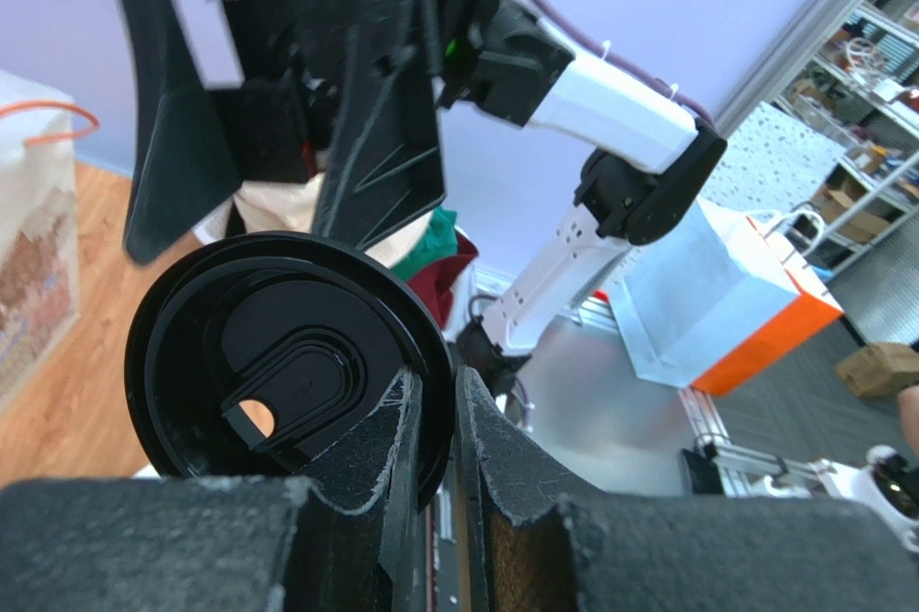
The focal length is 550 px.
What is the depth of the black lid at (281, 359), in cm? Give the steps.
True size ≈ 8.3 cm
Endpoints: (128, 341), (451, 381)
Size in the image = √((451 - 128)² + (381 - 341)²) = 325 px
Distance = focal length × true size / size in the image = 550 × 8.3 / 325 = 14.0 cm
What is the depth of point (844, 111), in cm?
369.5
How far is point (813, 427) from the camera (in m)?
2.79
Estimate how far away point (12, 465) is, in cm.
49.5
